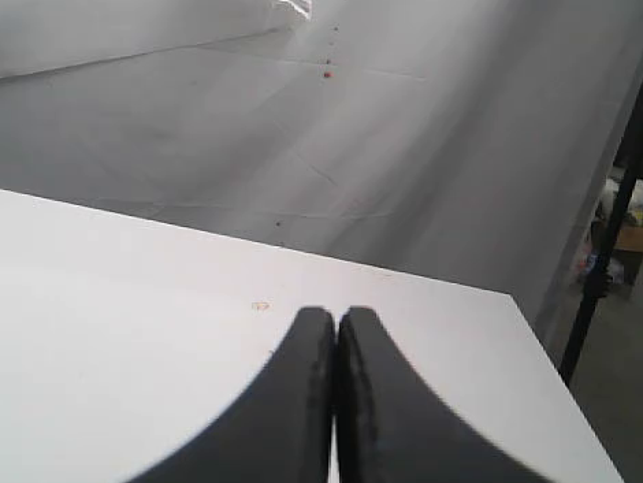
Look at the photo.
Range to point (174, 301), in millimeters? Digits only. 584
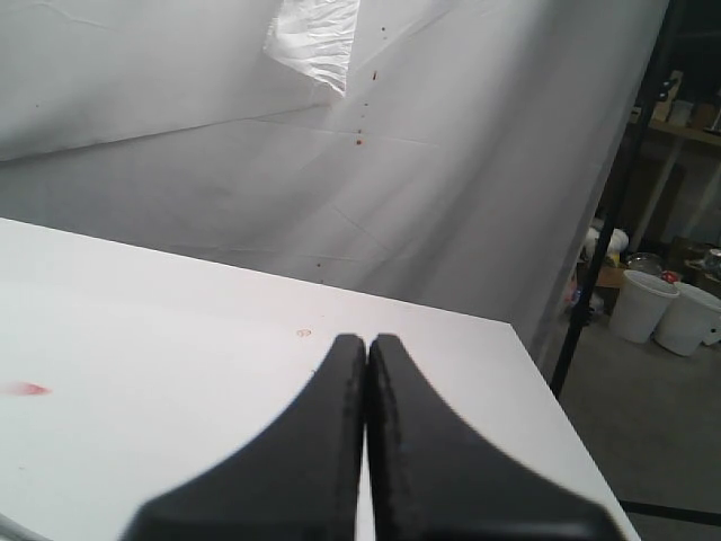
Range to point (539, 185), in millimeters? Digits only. 1076
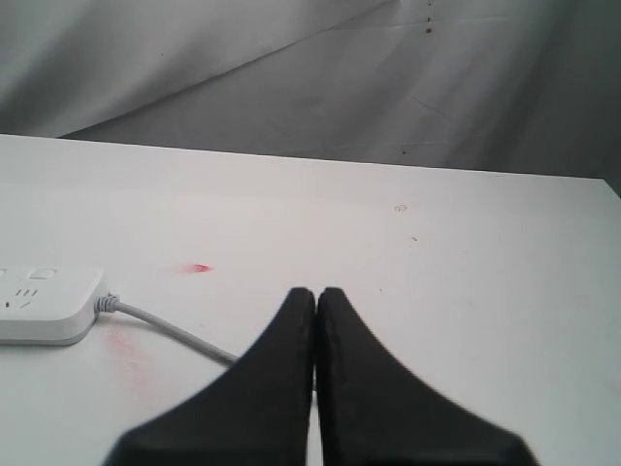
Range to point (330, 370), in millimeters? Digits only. 84
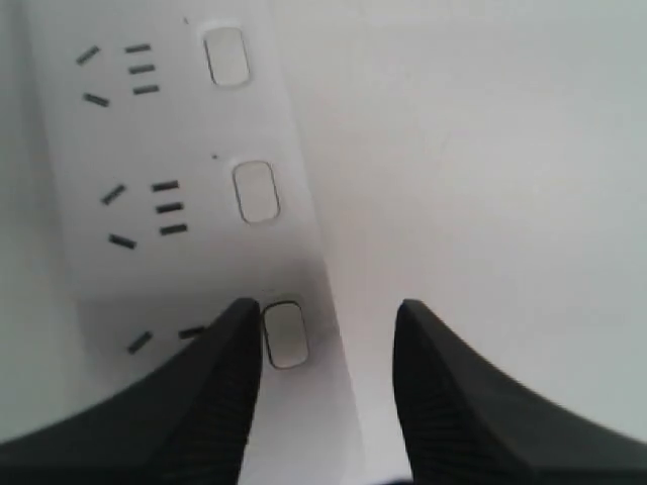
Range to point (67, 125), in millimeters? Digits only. 140
